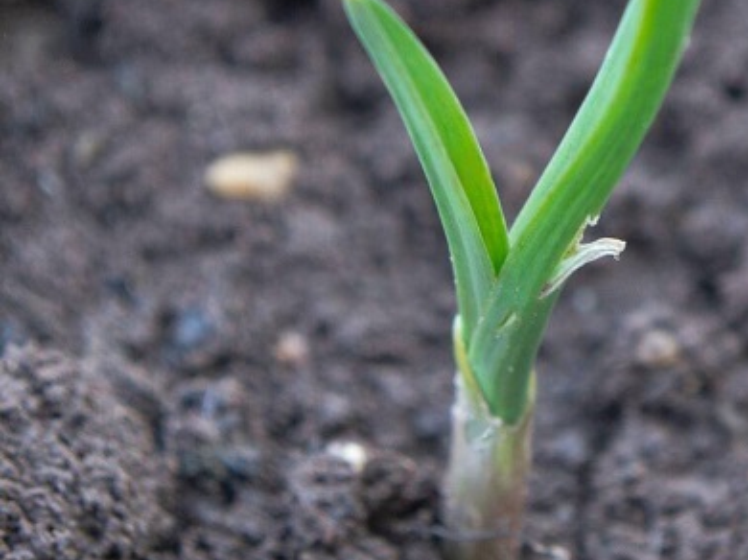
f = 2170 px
* **Distance (the green leaf blade at (x=649, y=4), the pale green stem at (x=484, y=490)) (centimeters):** 6.4
* **which nearer the green seedling vs the spot at (x=192, y=165):** green seedling
* **closer one (the spot at (x=238, y=415), the green leaf blade at (x=649, y=4)):** green leaf blade at (x=649, y=4)
* **the pale green stem depth value (centimeters):** 21.1
* **foreground pick, the small pebble at (x=252, y=175) vs the spot at (x=234, y=486):** spot at (x=234, y=486)
* **line length the green seedling at (x=589, y=140) to the small pebble at (x=252, y=175) (centimeters):** 9.1
* **depth at the spot at (x=246, y=160) (centimeters):** 26.3
